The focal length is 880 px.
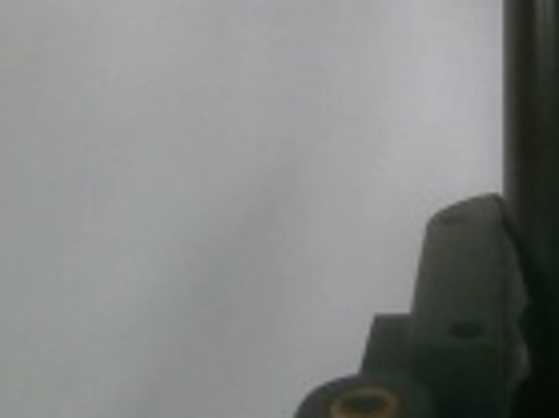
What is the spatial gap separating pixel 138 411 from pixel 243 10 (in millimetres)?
81

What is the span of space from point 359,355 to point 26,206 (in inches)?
2.54

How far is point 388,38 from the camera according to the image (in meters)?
0.18

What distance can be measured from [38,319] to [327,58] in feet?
0.23

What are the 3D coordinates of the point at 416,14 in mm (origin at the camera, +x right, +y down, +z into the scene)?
(28, -40, 179)

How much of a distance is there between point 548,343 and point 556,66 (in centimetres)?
2.7

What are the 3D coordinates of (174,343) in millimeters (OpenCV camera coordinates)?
(-16, 23, 154)

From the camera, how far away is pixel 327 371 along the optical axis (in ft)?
0.49

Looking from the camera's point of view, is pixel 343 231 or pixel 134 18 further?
pixel 134 18

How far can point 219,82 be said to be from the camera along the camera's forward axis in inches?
6.89

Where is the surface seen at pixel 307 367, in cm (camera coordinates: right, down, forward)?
(0.5, 2.7, 15.0)

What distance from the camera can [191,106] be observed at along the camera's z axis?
174 millimetres

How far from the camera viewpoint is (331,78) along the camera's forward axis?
0.570 ft

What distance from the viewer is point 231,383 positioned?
15.0cm

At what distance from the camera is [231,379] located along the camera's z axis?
0.15m

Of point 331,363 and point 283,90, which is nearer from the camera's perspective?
point 331,363

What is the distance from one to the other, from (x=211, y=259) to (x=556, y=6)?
3.62 inches

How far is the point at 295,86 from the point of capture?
0.17 meters

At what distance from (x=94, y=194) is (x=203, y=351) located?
1.41 inches

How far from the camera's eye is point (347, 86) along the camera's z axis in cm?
17.3
